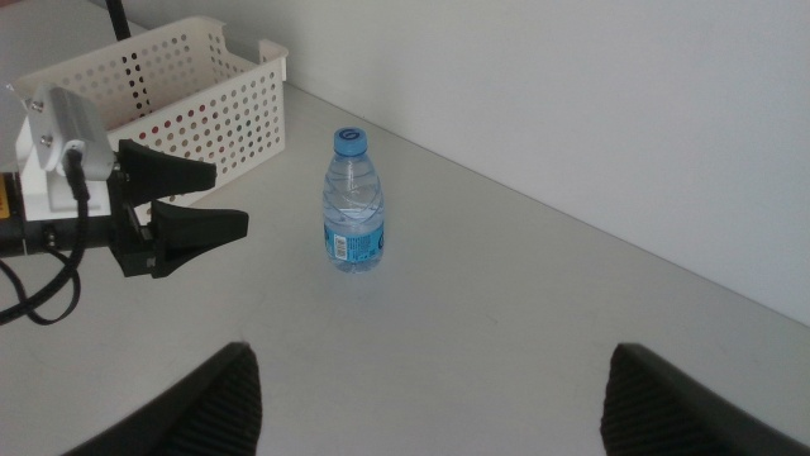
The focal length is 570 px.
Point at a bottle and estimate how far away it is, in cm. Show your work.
Location: (352, 200)
Edges: (323, 198), (384, 198)
Apparent size = 384 - 323 = 61 px
Actual size ~ 6.2 cm
Depth = focal length * actual size / apparent size = 570 * 6.2 / 61 = 57.9 cm
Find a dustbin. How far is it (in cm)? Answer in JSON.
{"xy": [177, 88], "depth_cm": 82.8}
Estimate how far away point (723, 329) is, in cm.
58.9
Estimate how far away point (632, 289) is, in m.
0.630
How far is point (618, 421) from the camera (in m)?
0.112
